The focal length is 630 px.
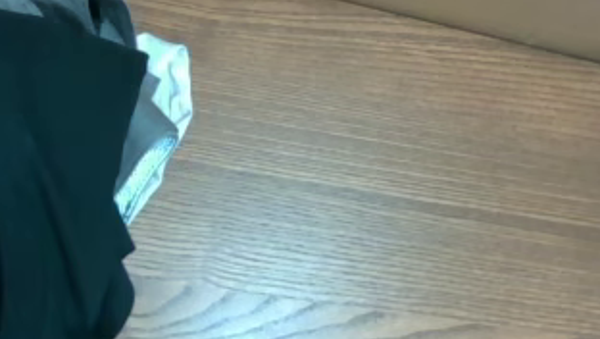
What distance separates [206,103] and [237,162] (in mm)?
52

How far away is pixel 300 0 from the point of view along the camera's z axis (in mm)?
527

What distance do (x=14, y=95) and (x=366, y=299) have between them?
0.951 feet

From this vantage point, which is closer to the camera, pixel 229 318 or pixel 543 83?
pixel 229 318

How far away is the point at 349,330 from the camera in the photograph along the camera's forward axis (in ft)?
1.513

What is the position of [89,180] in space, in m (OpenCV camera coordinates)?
(-0.105, 0.005, 0.303)

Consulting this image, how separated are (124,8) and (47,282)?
183 mm

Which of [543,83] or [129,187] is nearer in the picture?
[129,187]

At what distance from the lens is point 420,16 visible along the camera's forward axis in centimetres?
55.6

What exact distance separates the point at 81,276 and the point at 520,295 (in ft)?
1.182

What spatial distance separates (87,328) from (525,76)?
446 mm

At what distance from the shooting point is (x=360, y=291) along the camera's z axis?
0.472 m

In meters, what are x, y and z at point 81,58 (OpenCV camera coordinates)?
(-0.116, -0.059, 0.326)

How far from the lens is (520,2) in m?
0.530

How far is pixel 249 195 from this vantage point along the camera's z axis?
1.528 feet

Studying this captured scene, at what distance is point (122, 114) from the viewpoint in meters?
0.322

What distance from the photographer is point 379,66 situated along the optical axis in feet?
1.751

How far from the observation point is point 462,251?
20.04 inches

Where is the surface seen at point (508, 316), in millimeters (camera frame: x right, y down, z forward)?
(165, 117, 506)

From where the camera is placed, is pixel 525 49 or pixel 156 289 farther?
pixel 525 49

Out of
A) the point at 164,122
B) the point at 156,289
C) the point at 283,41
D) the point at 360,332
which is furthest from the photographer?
the point at 283,41

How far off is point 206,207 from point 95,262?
156 millimetres

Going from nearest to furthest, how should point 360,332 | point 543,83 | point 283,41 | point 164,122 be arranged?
point 164,122 → point 360,332 → point 283,41 → point 543,83
